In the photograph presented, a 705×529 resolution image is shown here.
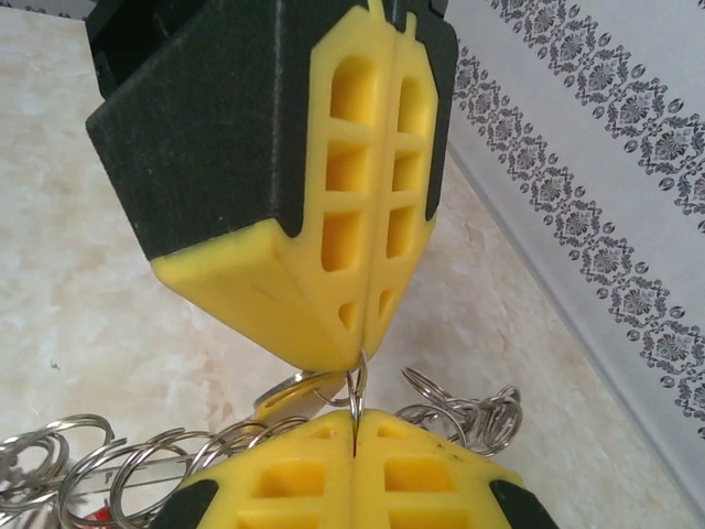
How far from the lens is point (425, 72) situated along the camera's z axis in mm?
81

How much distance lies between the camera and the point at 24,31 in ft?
1.519

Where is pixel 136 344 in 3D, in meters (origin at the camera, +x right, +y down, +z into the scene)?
(-0.162, 0.056, 0.322)

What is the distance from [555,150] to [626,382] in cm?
30.8

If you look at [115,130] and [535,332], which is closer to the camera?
[115,130]

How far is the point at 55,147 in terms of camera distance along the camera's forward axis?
393mm

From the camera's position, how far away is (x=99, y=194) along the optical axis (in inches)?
15.11

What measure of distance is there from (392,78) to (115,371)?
1.015 ft

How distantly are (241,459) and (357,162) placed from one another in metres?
0.052

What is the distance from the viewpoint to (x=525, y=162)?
61.5 centimetres

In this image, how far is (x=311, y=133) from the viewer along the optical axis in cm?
6.0

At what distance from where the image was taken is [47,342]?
0.298m

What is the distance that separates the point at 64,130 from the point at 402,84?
44.5cm

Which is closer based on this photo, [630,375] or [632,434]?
[632,434]

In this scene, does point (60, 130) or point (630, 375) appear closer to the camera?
point (60, 130)

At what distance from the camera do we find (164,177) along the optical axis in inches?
2.83

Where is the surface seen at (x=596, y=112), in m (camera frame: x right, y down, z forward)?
(0.300, -0.192, 0.529)

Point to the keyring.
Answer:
[354,393]
